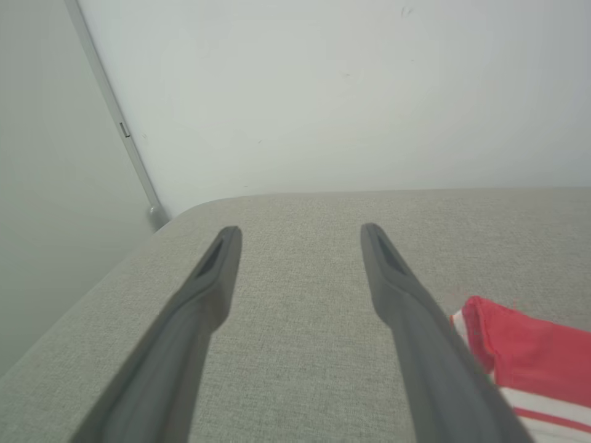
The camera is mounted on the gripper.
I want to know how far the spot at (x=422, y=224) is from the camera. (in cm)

36.0

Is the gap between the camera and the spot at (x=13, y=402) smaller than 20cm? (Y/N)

N

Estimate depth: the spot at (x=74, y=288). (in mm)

690

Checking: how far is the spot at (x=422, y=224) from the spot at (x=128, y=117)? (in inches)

29.7

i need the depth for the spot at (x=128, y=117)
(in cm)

76.8

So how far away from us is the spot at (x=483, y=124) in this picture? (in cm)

53.5

